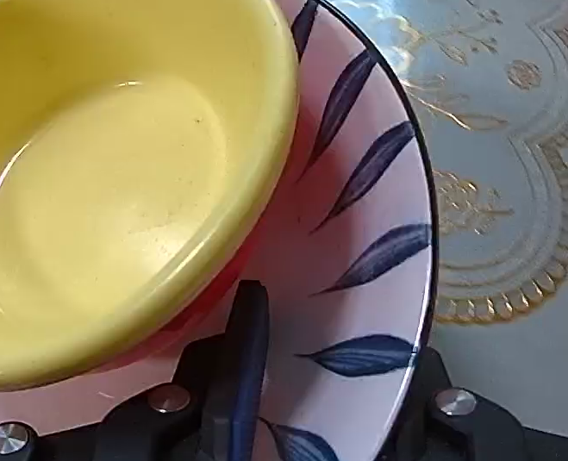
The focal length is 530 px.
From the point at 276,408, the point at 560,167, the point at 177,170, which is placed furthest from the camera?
the point at 560,167

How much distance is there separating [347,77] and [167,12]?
1.72 inches

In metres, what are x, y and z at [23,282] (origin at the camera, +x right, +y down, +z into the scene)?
(-0.057, 0.013, 0.106)

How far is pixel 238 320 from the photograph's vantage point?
94 mm

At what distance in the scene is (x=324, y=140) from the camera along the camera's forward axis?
0.105 m

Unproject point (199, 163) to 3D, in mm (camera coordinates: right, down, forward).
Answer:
(-18, -14, 109)

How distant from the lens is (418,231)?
8.9 cm

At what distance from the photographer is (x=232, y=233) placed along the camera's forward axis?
0.250 feet

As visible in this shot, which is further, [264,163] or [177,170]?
[177,170]

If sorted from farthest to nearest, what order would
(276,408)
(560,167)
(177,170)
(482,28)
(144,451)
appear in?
(482,28) > (560,167) > (177,170) > (276,408) > (144,451)

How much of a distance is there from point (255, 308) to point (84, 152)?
5.6 cm

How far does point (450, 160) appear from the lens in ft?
0.730

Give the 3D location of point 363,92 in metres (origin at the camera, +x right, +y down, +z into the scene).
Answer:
(0.016, -0.027, 0.102)

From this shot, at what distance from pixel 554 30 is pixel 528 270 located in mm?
153

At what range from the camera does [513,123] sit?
228 mm

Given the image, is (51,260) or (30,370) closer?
(30,370)

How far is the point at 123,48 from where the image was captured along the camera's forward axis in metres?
0.118

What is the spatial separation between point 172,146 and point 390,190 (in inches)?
1.90

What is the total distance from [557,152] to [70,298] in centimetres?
20.7

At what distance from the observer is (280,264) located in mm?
105

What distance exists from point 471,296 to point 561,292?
0.037 m

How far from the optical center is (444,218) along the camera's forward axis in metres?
0.209

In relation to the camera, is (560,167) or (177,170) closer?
(177,170)
